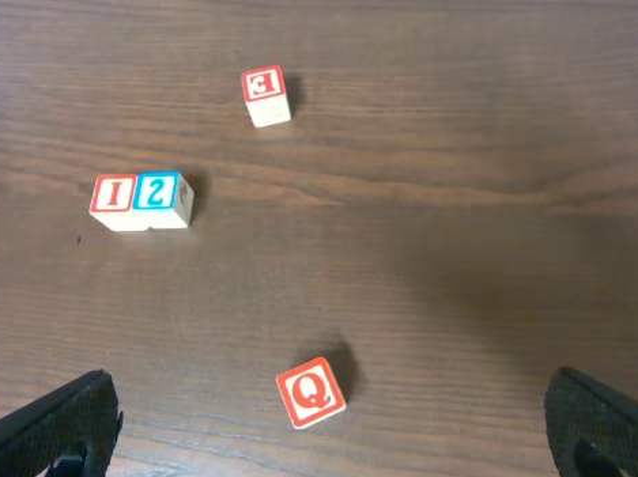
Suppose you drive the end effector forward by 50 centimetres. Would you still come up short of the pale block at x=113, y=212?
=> No
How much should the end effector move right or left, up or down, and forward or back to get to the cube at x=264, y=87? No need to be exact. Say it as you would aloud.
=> Five centimetres left, four centimetres up and twenty-seven centimetres forward
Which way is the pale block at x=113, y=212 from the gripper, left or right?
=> Left
